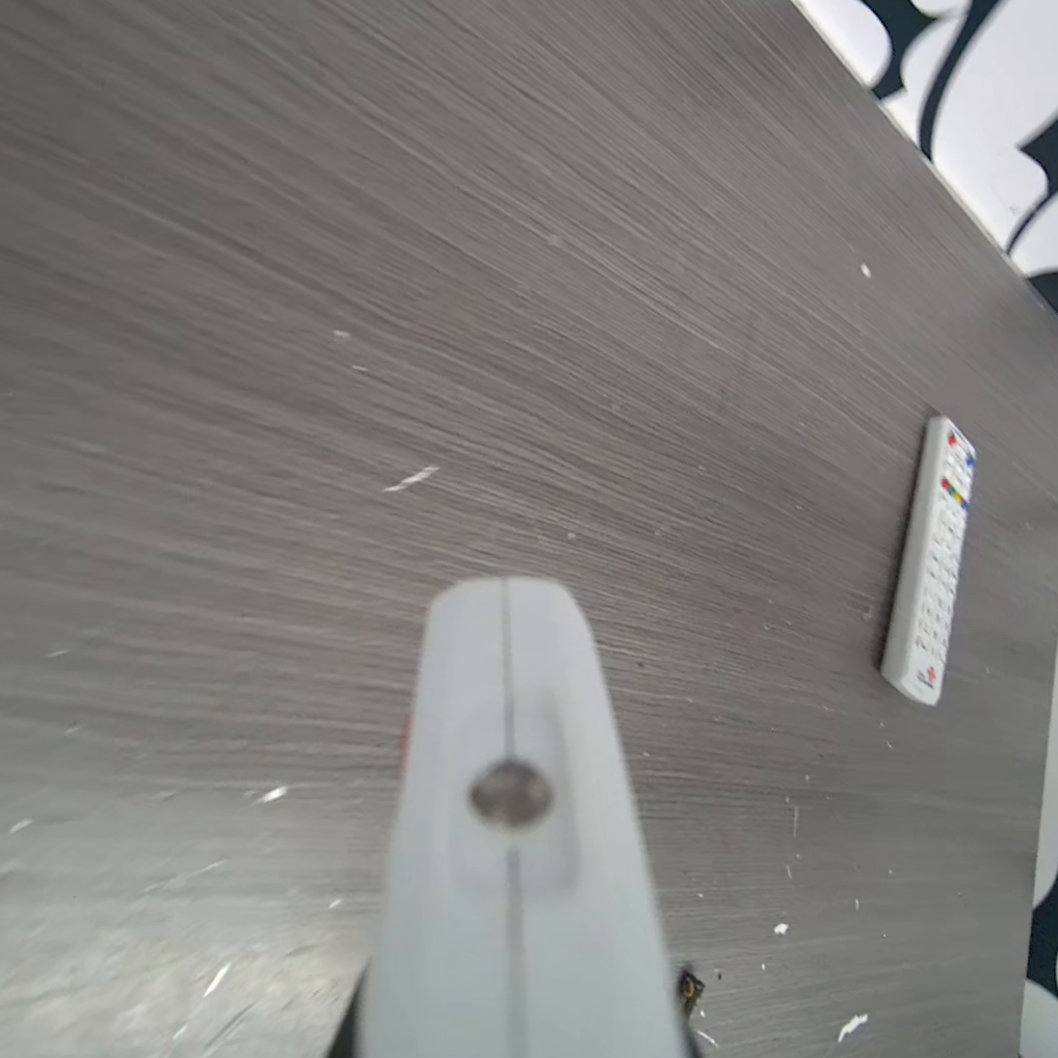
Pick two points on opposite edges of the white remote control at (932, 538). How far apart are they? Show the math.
Actual size ≈ 18.3 cm
Endpoints: (908, 696), (950, 423)
Size in pixels = √((950 − 908)² + (696 − 423)²) = 276 px
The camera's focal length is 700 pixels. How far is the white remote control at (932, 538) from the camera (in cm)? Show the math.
Distance from the camera = focal length × actual size / size in pixels = 700 × 18.3 / 276 = 46.4 cm
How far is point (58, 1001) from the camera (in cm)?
20.9
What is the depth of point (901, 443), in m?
0.489
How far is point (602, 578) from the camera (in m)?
0.330
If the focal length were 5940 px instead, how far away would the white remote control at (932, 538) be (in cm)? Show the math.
Distance from the camera = focal length × actual size / size in pixels = 5940 × 18.3 / 276 = 393.8 cm
